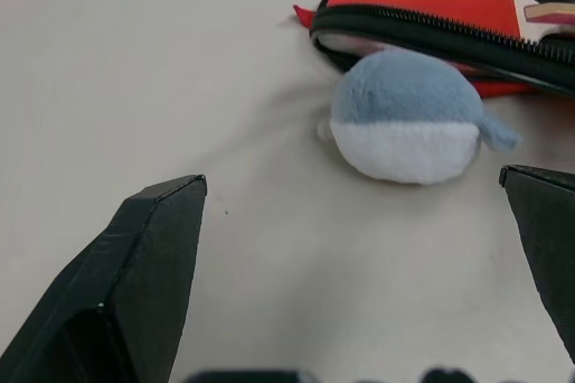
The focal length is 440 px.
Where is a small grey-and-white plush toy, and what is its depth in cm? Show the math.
Position in the image: (408, 117)
Endpoints: (356, 65), (457, 175)
Apparent span = √((457 − 356)² + (175 − 65)²) = 149 px
Physical span ≈ 6.8 cm
Distance from the camera = focal length × physical span ÷ apparent span = 440 × 6.8 ÷ 149 = 20.1 cm
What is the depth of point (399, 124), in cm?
18.9
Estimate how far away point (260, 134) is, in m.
0.246
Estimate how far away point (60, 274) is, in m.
0.063
